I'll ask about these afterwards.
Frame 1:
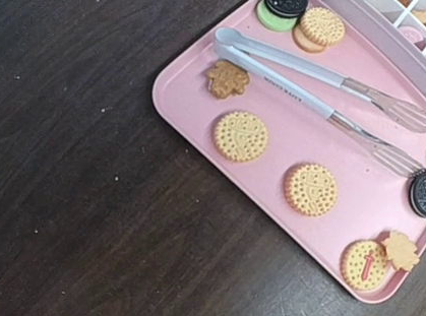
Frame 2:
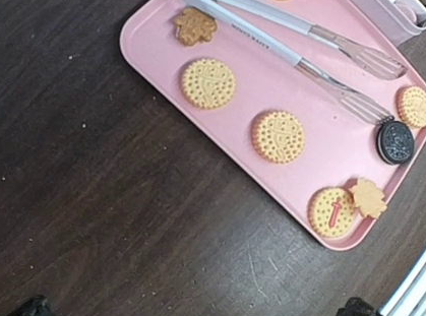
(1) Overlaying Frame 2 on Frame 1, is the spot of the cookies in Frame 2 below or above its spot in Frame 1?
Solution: above
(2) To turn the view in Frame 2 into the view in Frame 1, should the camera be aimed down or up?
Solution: up
